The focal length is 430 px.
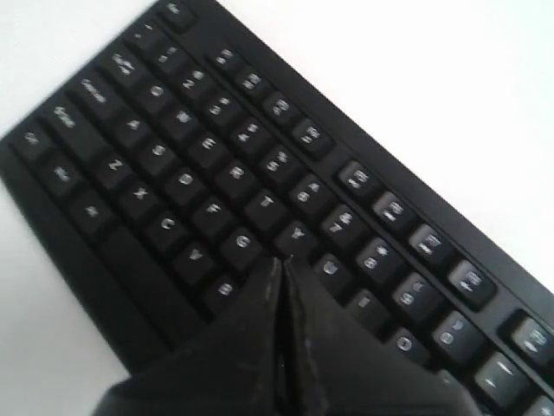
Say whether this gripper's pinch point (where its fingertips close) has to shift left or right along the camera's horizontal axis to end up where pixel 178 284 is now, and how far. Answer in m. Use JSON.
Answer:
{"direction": "left", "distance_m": 0.042}

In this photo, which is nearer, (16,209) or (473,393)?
(473,393)

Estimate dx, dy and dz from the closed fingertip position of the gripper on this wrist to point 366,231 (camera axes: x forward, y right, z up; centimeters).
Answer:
(5.5, 3.5, 1.7)

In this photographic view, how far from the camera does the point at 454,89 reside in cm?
20.9

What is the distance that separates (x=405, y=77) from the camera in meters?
0.21

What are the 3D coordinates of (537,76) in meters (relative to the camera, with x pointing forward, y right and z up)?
(0.207, 0.126, 0.055)

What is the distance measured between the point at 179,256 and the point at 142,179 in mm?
40

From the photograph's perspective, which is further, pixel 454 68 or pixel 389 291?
pixel 454 68

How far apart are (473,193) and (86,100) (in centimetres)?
18.6

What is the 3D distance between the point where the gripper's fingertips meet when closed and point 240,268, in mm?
59

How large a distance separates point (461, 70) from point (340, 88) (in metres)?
0.06

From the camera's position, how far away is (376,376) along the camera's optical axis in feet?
0.20

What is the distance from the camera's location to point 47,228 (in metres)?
0.20

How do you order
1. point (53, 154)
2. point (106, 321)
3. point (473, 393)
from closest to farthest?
point (473, 393) < point (106, 321) < point (53, 154)

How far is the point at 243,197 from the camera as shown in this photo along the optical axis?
0.19 meters

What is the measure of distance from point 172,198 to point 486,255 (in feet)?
0.43

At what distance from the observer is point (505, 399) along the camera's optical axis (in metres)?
0.15

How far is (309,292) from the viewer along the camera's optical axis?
0.09 m

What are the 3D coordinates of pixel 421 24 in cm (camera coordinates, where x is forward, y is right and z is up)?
(22.1, 7.4, 8.6)

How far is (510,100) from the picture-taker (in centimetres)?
20.5

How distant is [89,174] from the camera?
7.78 inches

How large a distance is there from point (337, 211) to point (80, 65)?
0.16 meters

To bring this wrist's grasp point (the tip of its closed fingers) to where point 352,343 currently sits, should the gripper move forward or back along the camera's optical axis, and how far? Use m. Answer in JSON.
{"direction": "back", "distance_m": 0.048}

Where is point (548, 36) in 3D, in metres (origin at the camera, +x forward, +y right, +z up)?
(0.213, 0.135, 0.077)

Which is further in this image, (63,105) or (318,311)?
(63,105)

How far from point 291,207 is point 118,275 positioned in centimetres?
8.0

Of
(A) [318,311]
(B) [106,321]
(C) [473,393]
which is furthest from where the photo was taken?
(B) [106,321]
